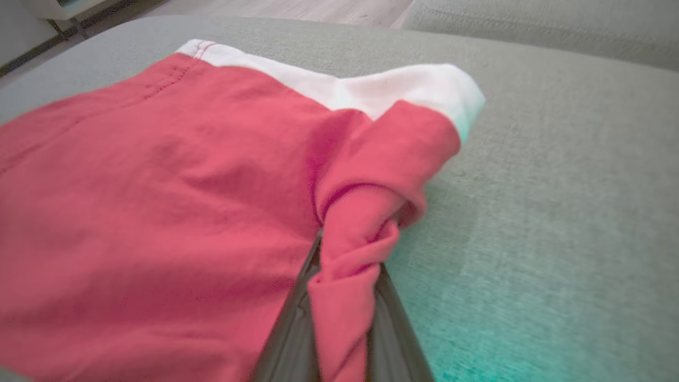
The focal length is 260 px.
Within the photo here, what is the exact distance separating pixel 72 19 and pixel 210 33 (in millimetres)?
1761

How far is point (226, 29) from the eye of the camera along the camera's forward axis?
0.271 metres

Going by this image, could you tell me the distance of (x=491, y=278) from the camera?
3.77 inches

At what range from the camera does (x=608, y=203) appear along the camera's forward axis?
10.7 cm

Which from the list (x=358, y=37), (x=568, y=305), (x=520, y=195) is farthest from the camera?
(x=358, y=37)

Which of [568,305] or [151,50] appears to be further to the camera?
[151,50]

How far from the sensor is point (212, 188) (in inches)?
4.59

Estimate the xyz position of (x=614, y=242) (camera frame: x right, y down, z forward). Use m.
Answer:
(0.107, 0.012, 0.098)

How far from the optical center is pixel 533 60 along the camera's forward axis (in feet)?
0.587

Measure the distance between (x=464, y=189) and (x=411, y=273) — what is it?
4.8cm

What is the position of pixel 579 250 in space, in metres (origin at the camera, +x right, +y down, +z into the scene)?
(0.092, 0.015, 0.098)

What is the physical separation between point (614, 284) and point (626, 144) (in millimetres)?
83

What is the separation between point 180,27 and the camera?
295 millimetres

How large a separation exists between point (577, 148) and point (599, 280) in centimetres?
7.0

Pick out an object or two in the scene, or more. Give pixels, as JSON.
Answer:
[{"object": "garment", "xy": [158, 201]}]

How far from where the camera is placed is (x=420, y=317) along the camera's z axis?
0.301 ft

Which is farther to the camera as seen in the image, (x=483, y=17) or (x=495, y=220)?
(x=483, y=17)

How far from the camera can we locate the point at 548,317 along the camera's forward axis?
0.087 metres
